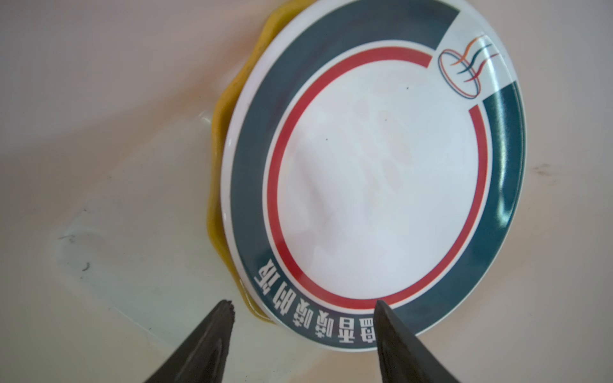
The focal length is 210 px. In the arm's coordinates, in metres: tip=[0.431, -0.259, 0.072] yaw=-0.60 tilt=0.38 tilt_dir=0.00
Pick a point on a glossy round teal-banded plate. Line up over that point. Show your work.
Glossy round teal-banded plate: at (374, 185)
Going straight down, the gripper lands at: (287, 280)
Error right in the picture ≈ 0.056 m
Error up in the picture ≈ 0.042 m
Picture right, in the arm's axes = (cos(yaw), sin(yaw)) = (cos(-0.60), sin(-0.60)) = (0.825, -0.565)
Picture up, in the arm's axes = (-sin(yaw), cos(yaw)) = (0.565, 0.825)
Move = error right × picture right + error up × picture up = 0.056 × (0.825, -0.565) + 0.042 × (0.565, 0.825) = (0.070, 0.003) m
Target = tip + move = (0.431, -0.259) + (0.070, 0.003) = (0.501, -0.256) m
Distance to move = √(0.070² + 0.003²) = 0.070 m
Lined up already (within 0.02 m)? 0.070 ≥ 0.02, so no
